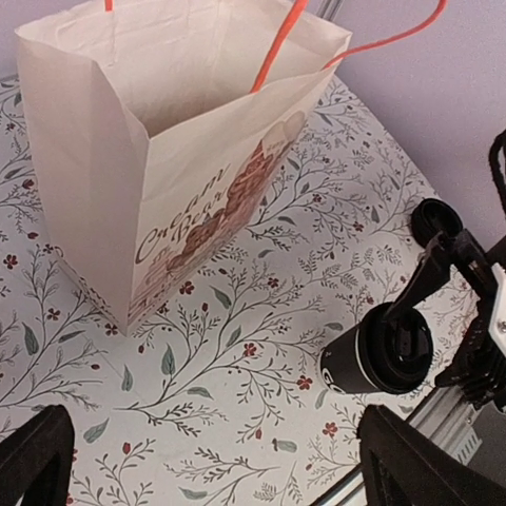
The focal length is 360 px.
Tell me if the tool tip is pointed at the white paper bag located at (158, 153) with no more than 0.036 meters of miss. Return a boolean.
False
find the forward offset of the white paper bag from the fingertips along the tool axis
0.071 meters
